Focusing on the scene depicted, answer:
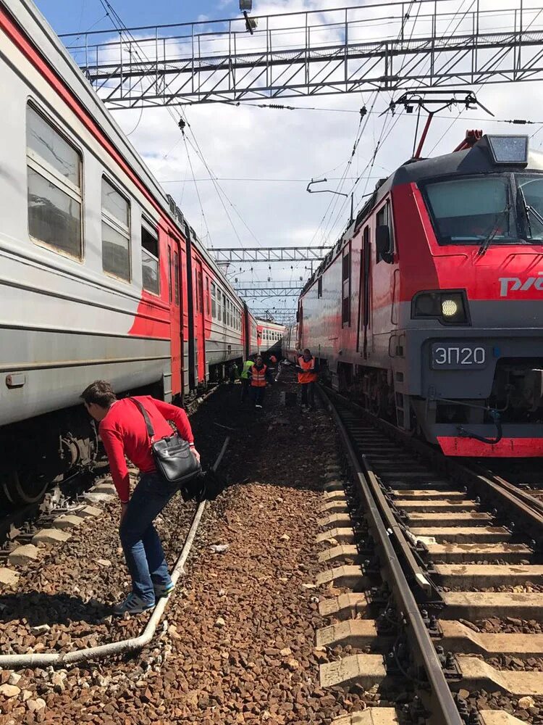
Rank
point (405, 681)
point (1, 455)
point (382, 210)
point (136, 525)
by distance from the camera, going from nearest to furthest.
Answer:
point (405, 681) < point (136, 525) < point (1, 455) < point (382, 210)

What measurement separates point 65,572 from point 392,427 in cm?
516

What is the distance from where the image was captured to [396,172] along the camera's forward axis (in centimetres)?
643

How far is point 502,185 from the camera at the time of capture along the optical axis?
609 centimetres

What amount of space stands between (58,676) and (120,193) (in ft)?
14.1

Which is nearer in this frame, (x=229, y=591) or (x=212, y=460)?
(x=229, y=591)

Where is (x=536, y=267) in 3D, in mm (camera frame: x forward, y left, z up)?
(5746, -2644, 949)

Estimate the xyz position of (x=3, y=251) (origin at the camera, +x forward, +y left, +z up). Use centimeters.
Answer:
(320, 148, 62)

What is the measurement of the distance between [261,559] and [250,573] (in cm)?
28

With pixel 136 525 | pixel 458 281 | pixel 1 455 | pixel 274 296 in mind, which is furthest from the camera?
pixel 274 296

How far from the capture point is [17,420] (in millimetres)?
3412

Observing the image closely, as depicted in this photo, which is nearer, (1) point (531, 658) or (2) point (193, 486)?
(1) point (531, 658)

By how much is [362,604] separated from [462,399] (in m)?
2.93

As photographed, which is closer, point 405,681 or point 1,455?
point 405,681

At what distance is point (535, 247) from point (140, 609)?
16.2 feet

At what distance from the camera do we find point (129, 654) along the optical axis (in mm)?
3031

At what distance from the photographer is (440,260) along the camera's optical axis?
19.0 feet

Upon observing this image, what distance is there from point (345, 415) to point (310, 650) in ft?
26.8

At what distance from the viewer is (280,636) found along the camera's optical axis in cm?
324

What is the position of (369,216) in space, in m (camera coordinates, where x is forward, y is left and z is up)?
(7.85, -1.34, 1.99)

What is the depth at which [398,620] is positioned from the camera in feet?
9.85

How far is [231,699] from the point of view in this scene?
272cm

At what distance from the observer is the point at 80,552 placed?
4.35m
